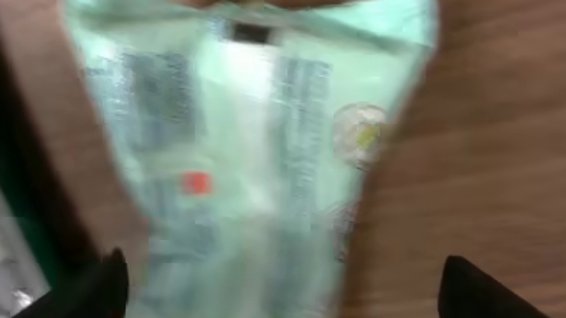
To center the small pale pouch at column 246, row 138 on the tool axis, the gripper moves 0.8 cm left and 2.4 cm up.
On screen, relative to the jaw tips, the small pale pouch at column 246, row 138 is higher.
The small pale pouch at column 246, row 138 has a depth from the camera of 9.9 cm.
